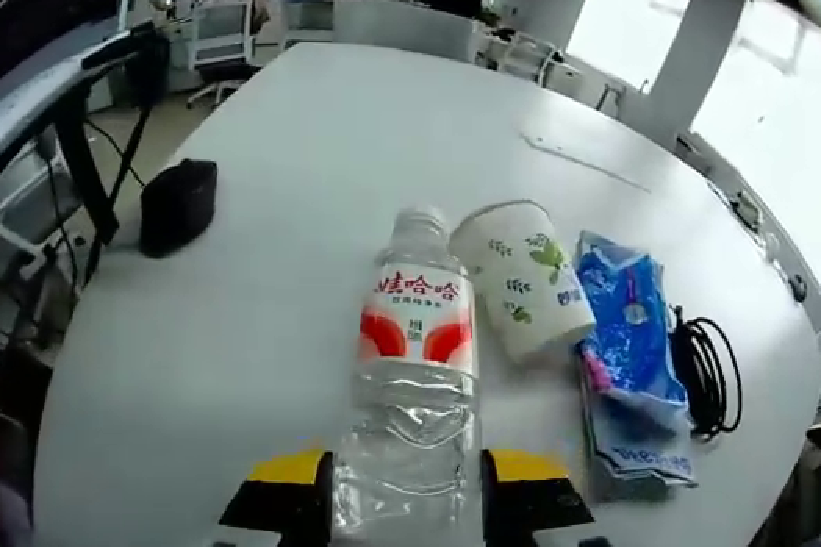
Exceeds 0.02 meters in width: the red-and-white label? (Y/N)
Y.
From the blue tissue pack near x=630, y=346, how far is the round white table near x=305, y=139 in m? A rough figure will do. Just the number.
0.34
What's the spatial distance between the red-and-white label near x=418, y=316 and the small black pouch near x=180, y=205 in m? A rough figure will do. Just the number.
0.18
